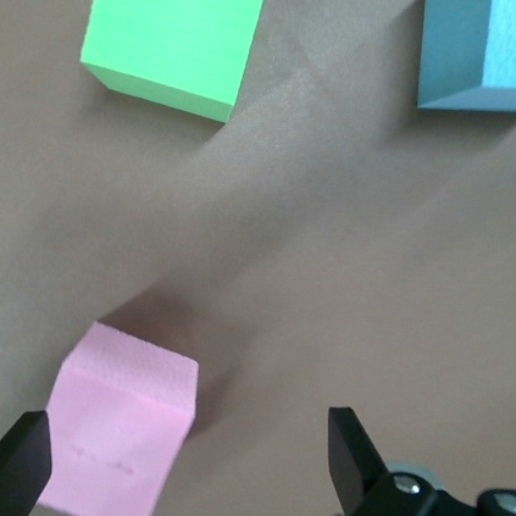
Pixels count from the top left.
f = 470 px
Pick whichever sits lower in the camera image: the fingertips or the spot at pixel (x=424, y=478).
The spot at pixel (x=424, y=478)

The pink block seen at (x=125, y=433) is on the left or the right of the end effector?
Left

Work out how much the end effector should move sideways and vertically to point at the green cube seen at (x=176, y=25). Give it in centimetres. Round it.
Left by 1cm and up by 14cm

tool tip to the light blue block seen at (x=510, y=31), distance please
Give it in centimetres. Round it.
19cm

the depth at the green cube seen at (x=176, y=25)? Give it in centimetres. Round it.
17cm

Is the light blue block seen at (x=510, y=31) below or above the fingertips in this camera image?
Above

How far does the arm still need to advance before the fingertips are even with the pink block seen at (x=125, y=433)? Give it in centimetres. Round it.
3cm

